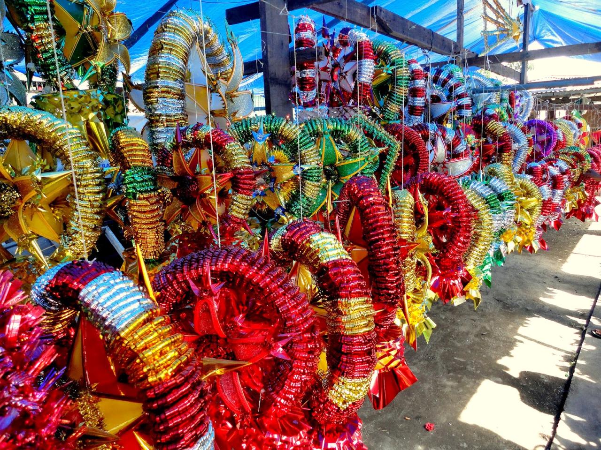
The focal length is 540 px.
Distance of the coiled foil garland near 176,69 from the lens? The camera is 155.5 cm from the coiled foil garland near 176,69.
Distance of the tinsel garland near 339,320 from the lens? The camera is 120.4 cm from the tinsel garland near 339,320.
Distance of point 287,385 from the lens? The camera is 112.4 cm from point 287,385.
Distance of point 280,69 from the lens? The camera is 221.9 cm from point 280,69.
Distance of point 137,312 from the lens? The camera is 93.1 cm from point 137,312.
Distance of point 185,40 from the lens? The camera is 157.1 cm from point 185,40.
